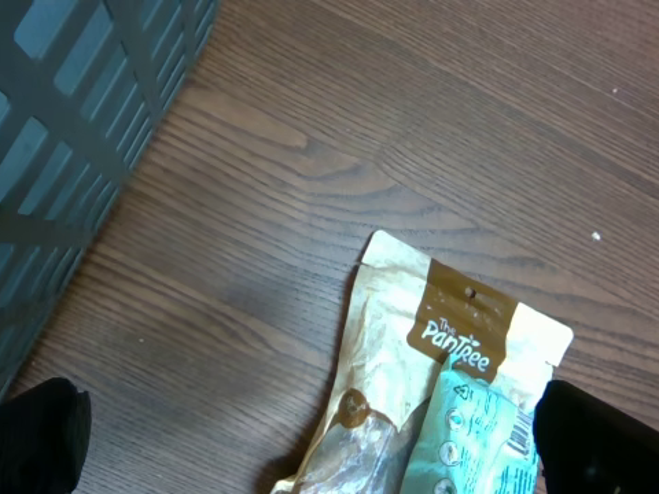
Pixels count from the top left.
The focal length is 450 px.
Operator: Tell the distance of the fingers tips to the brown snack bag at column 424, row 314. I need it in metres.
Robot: 0.202 m
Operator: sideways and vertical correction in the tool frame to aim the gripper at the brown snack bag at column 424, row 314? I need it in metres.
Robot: right by 0.080 m, down by 0.089 m
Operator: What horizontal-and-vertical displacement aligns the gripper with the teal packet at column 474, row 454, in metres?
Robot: right by 0.100 m, down by 0.143 m
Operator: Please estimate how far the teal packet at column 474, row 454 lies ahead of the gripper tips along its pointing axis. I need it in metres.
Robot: 0.103 m
